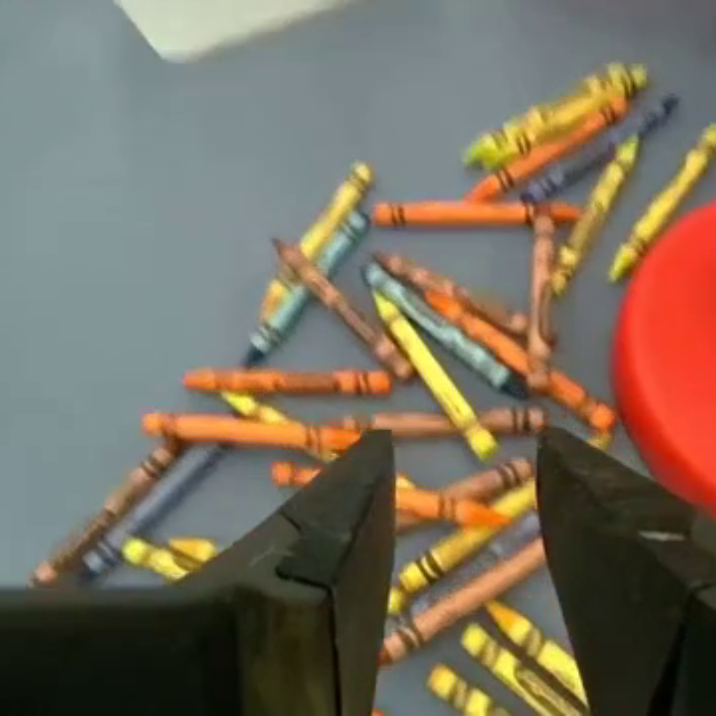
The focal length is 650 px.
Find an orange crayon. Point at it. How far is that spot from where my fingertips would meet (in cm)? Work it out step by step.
Where the fingertips would meet: at (472, 468), depth ≈ 10.9 cm
Orange crayon: at (524, 168), depth ≈ 29.9 cm
Ahead = object depth − fingertip depth = 29.9 − 10.9 = 19.0 cm
Right of the fingertips ≈ 4.2 cm
Down from the fingertips ≈ -10.6 cm
Total distance = √(ahead² + right² + down²) = √(19.0² + 4.2² + (-10.6)²) = 22.2 cm
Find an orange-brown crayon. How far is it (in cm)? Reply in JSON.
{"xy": [569, 394], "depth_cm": 24.6}
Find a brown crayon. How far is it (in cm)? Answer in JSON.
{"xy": [299, 265], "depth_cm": 28.3}
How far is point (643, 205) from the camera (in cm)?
28.5
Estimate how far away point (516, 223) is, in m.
0.290
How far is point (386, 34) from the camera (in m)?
0.360
